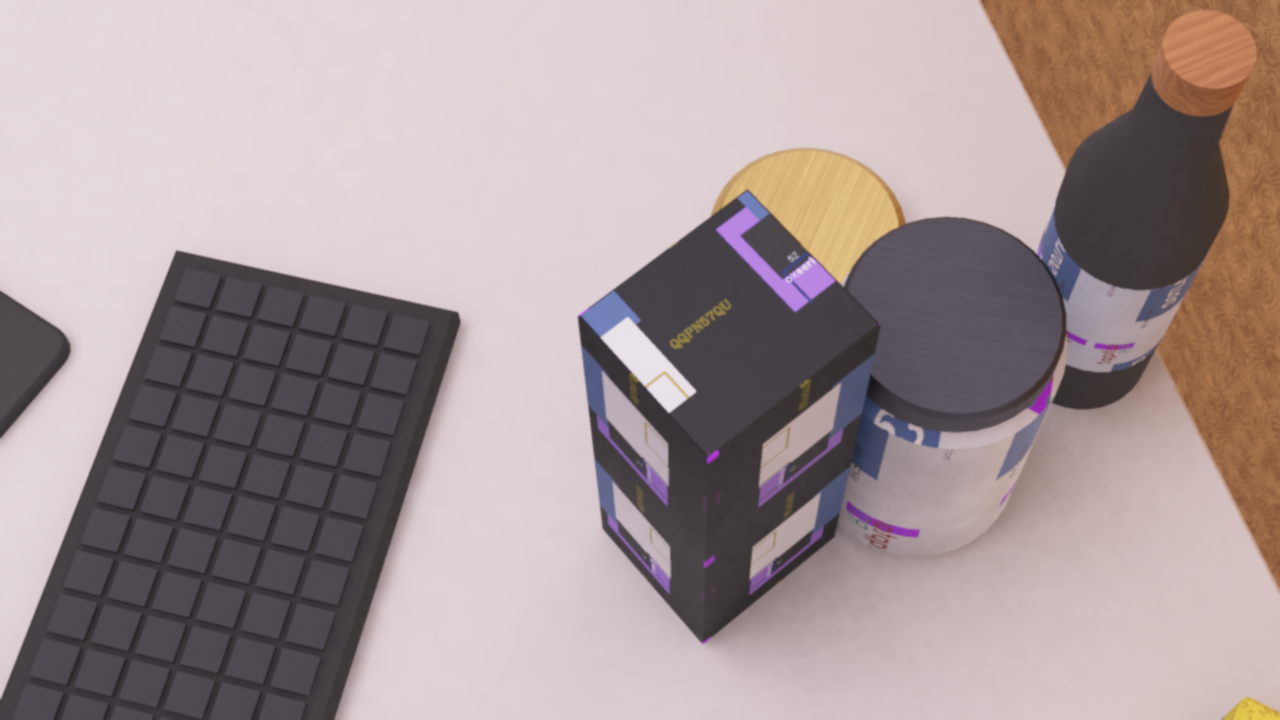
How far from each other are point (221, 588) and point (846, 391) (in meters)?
0.287

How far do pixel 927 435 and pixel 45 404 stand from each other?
15.36 inches

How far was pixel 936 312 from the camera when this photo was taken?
682 millimetres

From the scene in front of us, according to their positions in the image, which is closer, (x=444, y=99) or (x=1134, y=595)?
(x=1134, y=595)

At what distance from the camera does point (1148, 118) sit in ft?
2.137

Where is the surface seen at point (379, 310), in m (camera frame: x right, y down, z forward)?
(-0.113, -0.021, 0.834)

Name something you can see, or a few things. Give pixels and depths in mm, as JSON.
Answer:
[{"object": "box", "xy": [725, 411], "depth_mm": 601}]

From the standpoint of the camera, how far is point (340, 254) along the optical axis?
861mm

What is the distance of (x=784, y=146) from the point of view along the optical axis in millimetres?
879

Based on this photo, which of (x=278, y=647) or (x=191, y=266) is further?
(x=191, y=266)

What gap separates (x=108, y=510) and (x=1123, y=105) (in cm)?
59.9

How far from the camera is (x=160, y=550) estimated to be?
78.8 cm

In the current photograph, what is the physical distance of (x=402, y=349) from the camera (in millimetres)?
823

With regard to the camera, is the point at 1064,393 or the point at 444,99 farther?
the point at 444,99

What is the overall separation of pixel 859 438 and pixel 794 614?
4.39 inches

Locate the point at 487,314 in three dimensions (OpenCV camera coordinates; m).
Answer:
(-0.067, -0.020, 0.848)

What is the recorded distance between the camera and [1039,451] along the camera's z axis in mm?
816

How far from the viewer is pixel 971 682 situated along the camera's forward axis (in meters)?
0.776
